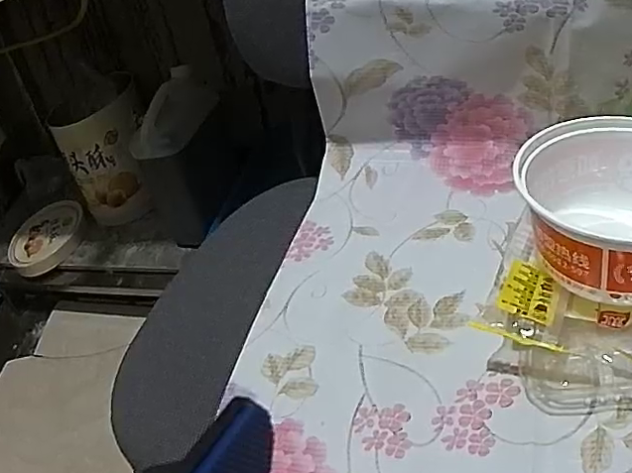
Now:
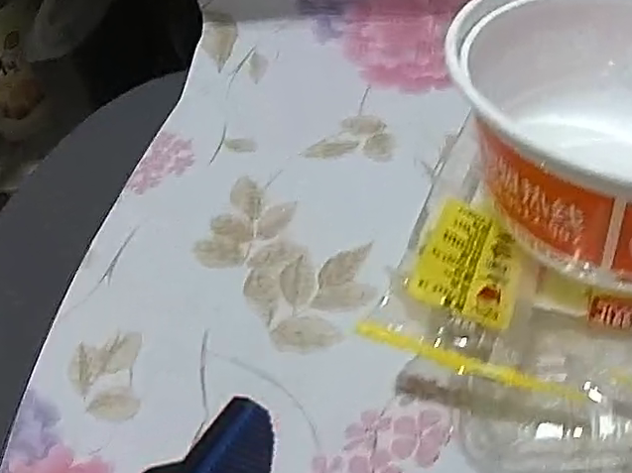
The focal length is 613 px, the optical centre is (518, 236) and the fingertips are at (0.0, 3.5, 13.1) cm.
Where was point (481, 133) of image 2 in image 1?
[533, 219]
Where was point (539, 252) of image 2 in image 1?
[567, 284]
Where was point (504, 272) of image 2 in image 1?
[549, 298]
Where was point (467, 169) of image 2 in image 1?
[525, 242]
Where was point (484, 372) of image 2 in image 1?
[539, 346]
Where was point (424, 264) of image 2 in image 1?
[503, 293]
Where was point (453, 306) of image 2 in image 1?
[521, 313]
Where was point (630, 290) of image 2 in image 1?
[620, 304]
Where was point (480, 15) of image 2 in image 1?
[531, 150]
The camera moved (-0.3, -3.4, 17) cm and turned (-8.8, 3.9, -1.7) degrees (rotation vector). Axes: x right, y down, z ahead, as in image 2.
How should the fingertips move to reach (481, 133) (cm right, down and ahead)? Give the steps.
In image 1: (533, 219)
Lens distortion: small
Without the rotation = (533, 219) rotated by (8.8, -3.9, 1.7) degrees = (493, 123)
Disparity in x = 493 - 481 = 12 px
Pixels from centre = 493 - 518 = -25 px
Depth = (focal length · move right - pixels from centre · move ahead) / disparity = (613 · (-0.3) - (-25) · 17) / 12 = (-183.9 - (-425)) / 12 = 241.1 / 12 = 20.1 cm
Right of the camera = (x - centre x) · depth / focal length = (481 - 518) · 20.1 / 613 = -1.2 cm
Down from the camera = (y - centre y) · depth / focal length = (133 - 236) · 20.1 / 613 = -3.4 cm
Offset = (right, down, depth) - fingertips = (-1.2, -3.4, 20.1) - (0.0, 3.5, 13.1) = (-1.2, -6.9, 7.0) cm
Between the fingers? no
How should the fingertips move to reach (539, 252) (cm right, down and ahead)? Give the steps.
In image 1: (567, 284)
Lens distortion: small
Without the rotation = (567, 284) rotated by (8.8, -3.9, 1.7) degrees = (525, 190)
Disparity in y = 190 - 252 = -62 px
Pixels from centre = 190 - 236 = -46 px
Depth = (focal length · move down - pixels from centre · move ahead) / disparity = (613 · (-3.4) - (-46) · 17) / (-62) = (-2084.2 - (-782)) / (-62) = -1302.2 / (-62) = 21.0 cm
Right of the camera = (x - centre x) · depth / focal length = (539 - 518) · 21.0 / 613 = 0.7 cm
Down from the camera = (y - centre y) · depth / focal length = (252 - 236) · 21.0 / 613 = 0.5 cm
Offset = (right, down, depth) - fingertips = (0.7, 0.5, 21.0) - (0.0, 3.5, 13.1) = (0.7, -3.0, 7.9) cm
Between the fingers? no
